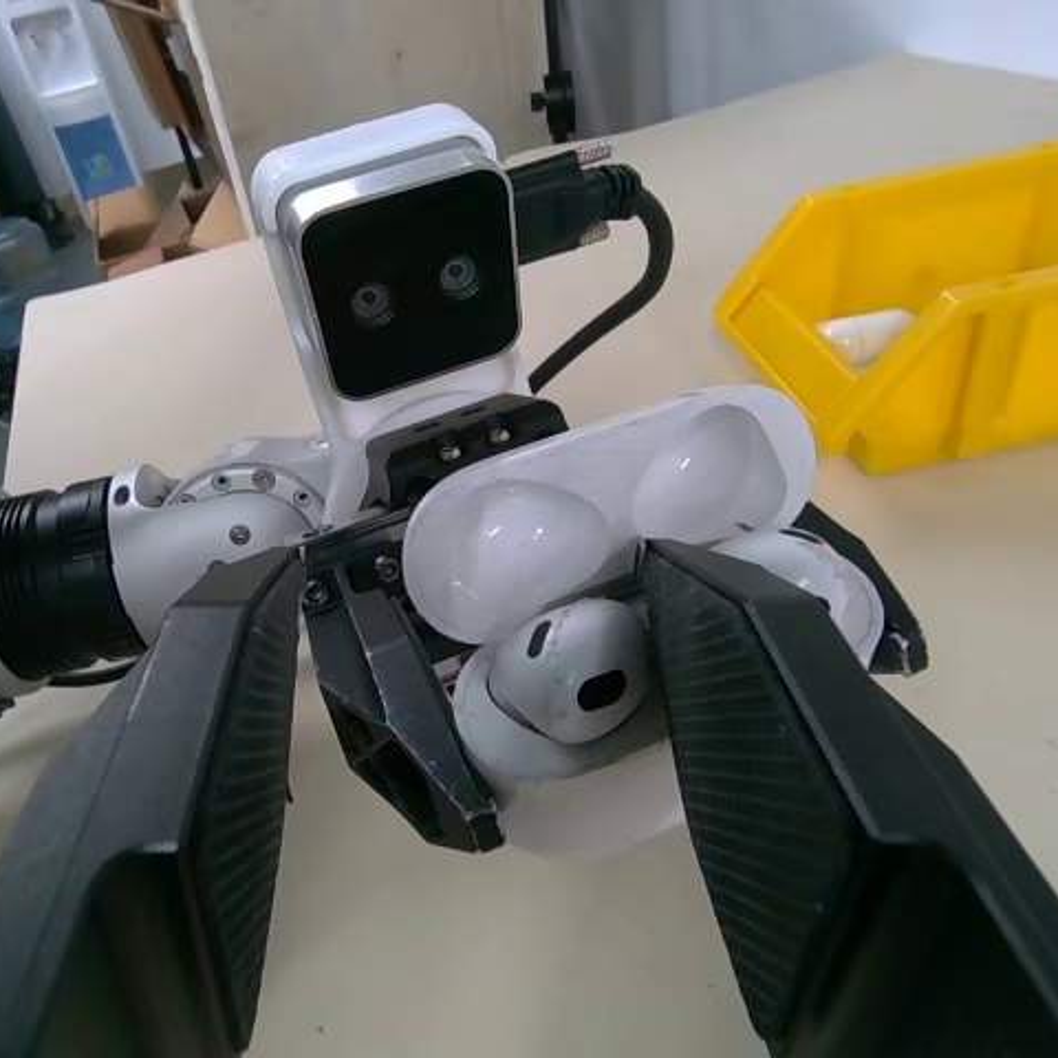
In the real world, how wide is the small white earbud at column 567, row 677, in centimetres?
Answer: 1.8 centimeters
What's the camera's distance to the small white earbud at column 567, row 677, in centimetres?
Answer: 9.5 centimeters
